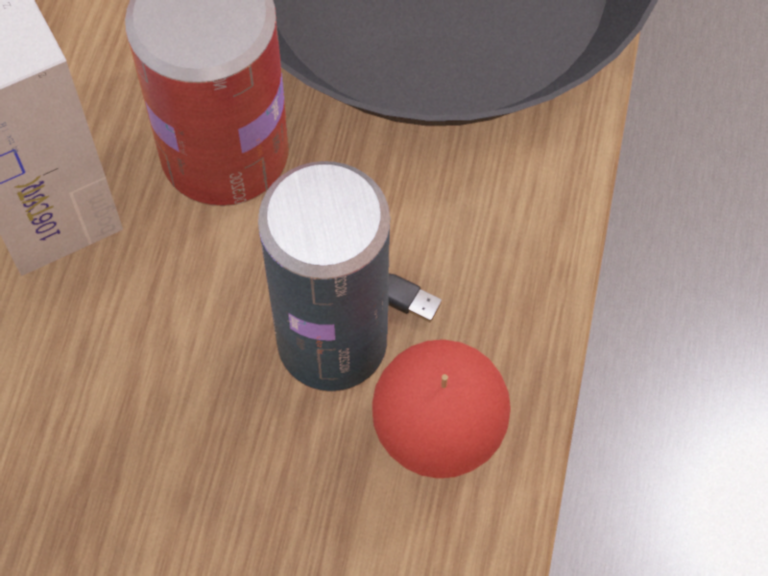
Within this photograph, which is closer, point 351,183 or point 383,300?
point 351,183

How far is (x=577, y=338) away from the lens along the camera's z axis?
0.714 m

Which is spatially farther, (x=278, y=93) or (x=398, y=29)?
(x=398, y=29)

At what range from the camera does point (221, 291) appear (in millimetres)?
723

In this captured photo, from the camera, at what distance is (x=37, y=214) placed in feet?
2.249

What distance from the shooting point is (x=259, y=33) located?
0.641 m

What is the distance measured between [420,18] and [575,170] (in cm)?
12.0

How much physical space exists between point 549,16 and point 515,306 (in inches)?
6.69

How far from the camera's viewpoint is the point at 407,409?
2.103 feet

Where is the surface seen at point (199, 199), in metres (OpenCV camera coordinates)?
(-0.092, -0.044, 0.735)

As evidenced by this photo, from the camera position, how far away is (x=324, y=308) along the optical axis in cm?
60.9

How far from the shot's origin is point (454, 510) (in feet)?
2.222

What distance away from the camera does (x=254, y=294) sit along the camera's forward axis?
0.722 metres

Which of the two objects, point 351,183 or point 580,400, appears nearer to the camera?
point 351,183

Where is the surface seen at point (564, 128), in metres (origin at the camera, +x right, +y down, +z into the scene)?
(0.094, -0.083, 0.763)

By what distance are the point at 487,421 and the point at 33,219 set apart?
23.1 cm

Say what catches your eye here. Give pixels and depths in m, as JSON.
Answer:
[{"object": "can", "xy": [212, 94], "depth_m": 0.645}]

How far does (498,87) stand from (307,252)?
22.5 cm
